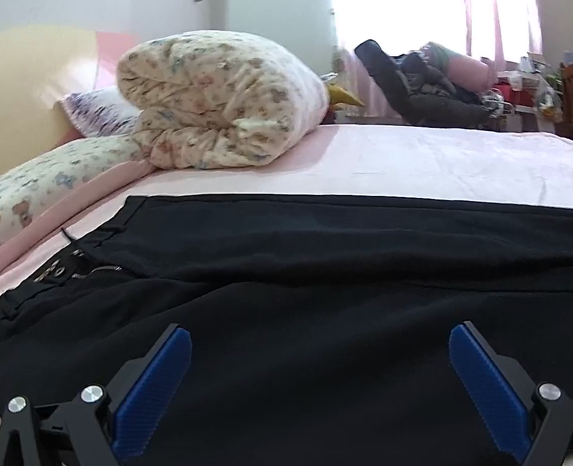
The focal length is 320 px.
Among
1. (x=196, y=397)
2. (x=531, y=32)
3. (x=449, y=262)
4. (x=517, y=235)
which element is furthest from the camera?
(x=531, y=32)

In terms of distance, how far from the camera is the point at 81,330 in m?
0.211

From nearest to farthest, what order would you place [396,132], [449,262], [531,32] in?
[449,262], [396,132], [531,32]

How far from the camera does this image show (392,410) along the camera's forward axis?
0.474ft

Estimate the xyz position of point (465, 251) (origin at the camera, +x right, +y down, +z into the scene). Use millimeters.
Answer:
(163, 16, 256)

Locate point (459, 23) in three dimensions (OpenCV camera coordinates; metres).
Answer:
(1.264, -1.625, 1.747)

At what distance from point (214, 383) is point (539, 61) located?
290.5 centimetres

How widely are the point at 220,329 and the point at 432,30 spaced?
8.408 ft

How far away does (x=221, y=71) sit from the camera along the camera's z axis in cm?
64.0

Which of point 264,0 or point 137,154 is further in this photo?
point 264,0

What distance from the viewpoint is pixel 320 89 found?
38.73 inches

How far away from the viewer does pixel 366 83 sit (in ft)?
7.104

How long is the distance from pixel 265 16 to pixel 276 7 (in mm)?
117

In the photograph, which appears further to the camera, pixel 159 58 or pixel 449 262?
pixel 159 58

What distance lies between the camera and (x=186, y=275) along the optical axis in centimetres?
26.7

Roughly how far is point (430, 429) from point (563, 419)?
104 mm

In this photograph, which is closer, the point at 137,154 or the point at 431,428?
the point at 431,428

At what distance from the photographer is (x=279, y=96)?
64.5cm

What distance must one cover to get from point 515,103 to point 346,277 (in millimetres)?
2303

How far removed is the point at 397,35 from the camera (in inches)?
77.09

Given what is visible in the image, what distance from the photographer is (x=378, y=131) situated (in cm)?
104.3

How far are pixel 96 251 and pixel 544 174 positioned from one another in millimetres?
856

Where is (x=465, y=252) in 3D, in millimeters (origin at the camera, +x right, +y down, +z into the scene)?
(163, 18, 254)
